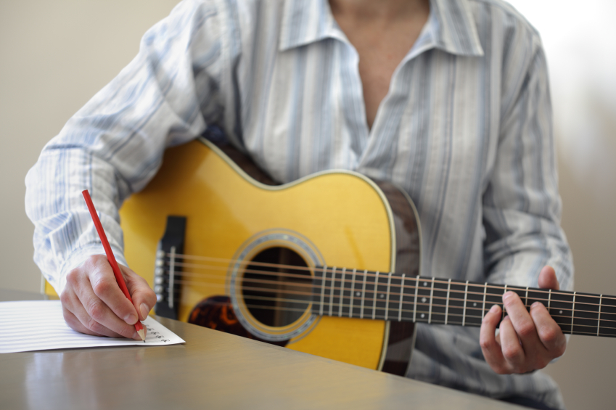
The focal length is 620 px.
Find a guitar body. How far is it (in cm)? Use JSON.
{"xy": [277, 226], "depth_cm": 83.6}
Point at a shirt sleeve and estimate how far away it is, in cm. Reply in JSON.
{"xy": [524, 186], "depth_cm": 95.9}
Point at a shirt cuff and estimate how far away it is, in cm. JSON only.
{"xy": [81, 258], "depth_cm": 67.9}
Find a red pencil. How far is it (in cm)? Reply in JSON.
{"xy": [110, 257], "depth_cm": 60.3}
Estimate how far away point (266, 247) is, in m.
0.840
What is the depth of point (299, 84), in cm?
94.3
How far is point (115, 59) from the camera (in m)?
1.202
